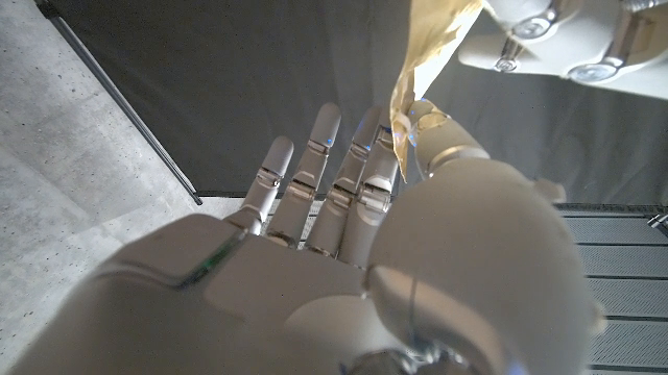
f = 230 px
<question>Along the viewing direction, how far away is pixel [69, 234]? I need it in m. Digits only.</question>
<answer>0.605</answer>
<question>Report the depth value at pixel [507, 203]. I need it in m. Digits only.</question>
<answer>0.057</answer>
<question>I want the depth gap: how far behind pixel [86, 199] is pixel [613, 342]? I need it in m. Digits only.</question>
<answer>0.384</answer>
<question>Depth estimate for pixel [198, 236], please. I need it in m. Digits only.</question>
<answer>0.067</answer>
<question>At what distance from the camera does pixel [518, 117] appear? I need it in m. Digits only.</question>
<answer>0.563</answer>
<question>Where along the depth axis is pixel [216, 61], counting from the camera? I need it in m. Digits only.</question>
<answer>0.544</answer>
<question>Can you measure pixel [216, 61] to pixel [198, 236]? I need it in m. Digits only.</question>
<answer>0.615</answer>
